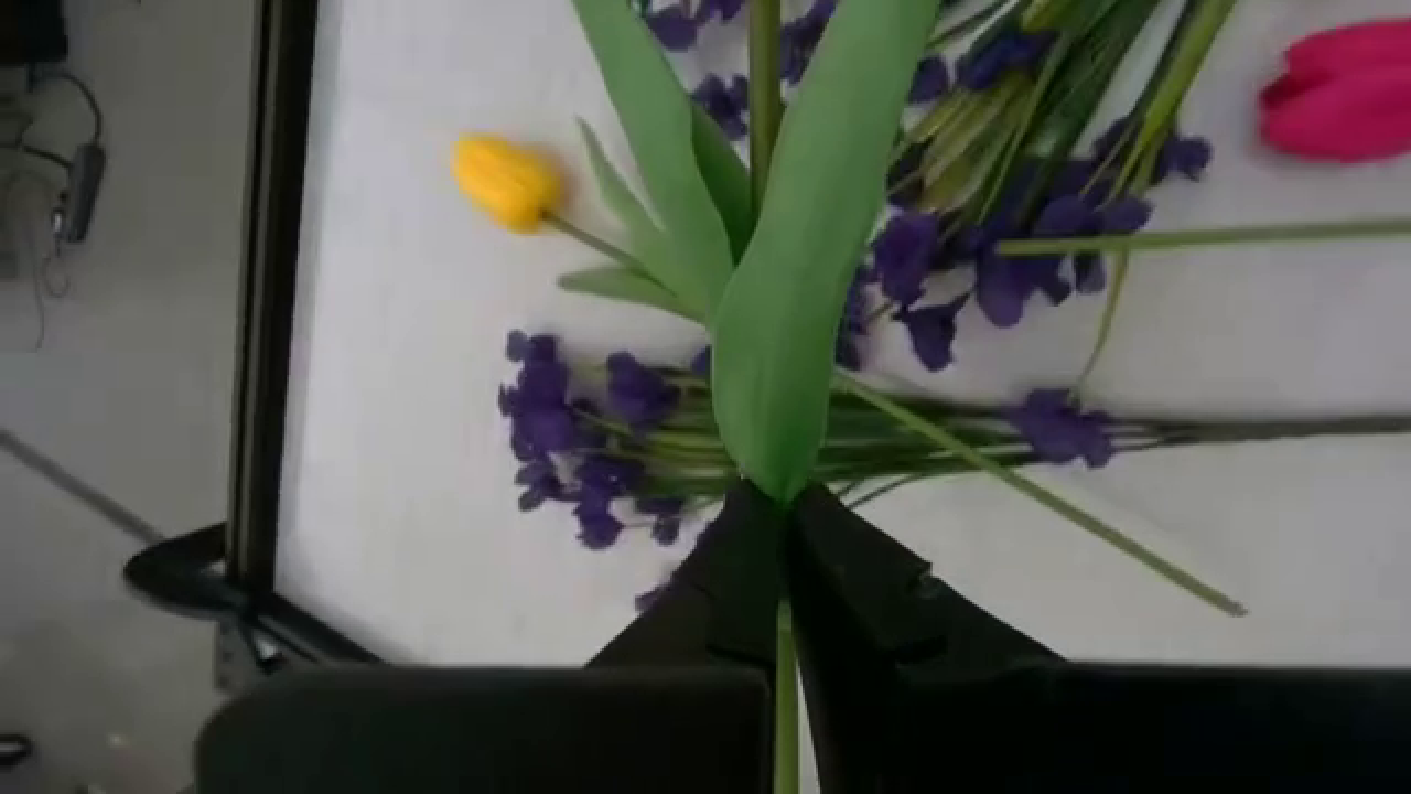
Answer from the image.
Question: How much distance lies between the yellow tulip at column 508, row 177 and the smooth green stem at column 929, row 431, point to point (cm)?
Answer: 19.4 centimetres

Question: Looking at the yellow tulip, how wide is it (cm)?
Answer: 3.0 centimetres

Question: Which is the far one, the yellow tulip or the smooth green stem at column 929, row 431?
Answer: The yellow tulip

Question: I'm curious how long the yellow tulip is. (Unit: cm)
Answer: 4.6 centimetres

